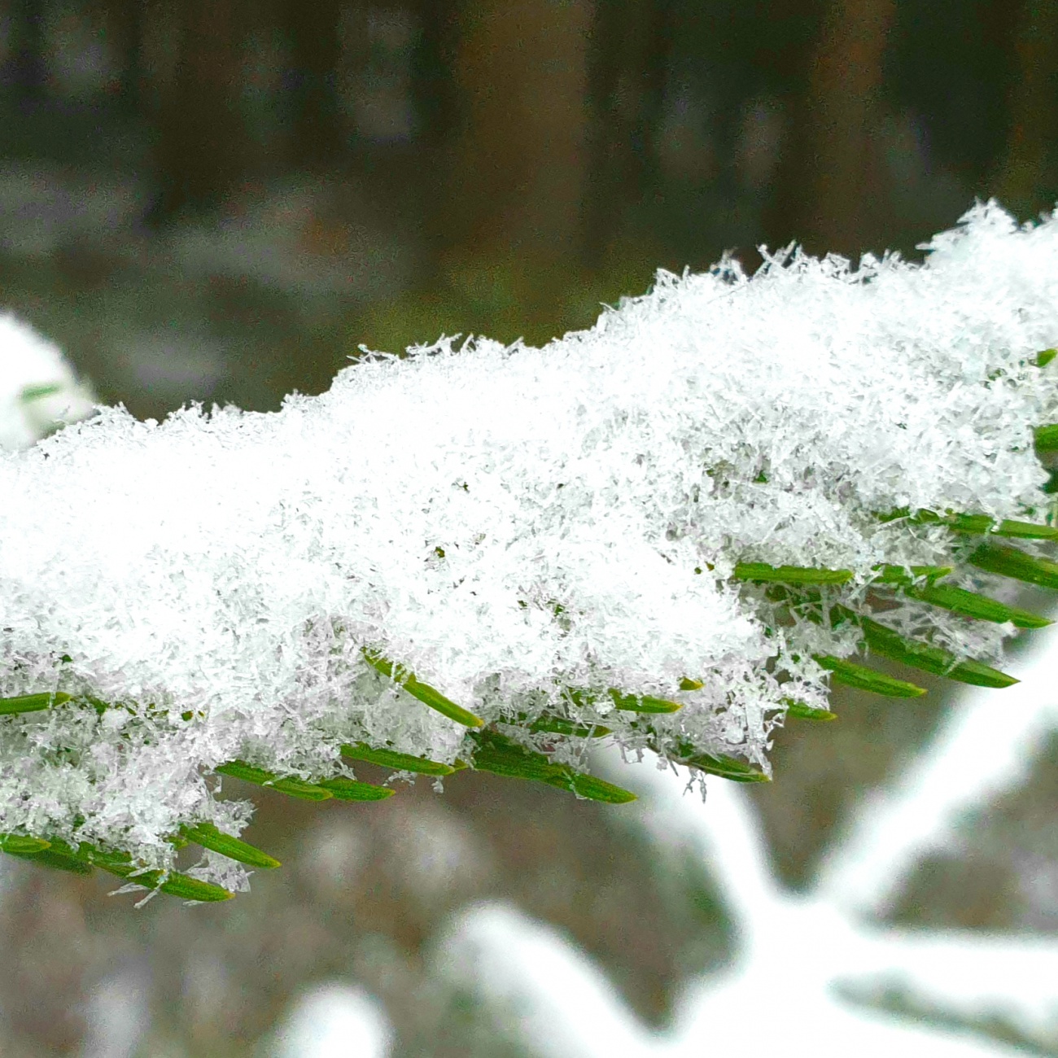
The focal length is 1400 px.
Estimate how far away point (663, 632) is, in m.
0.100
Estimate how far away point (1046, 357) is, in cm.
10.8
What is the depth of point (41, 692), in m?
0.097
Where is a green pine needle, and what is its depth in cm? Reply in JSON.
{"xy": [929, 656], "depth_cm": 11.0}
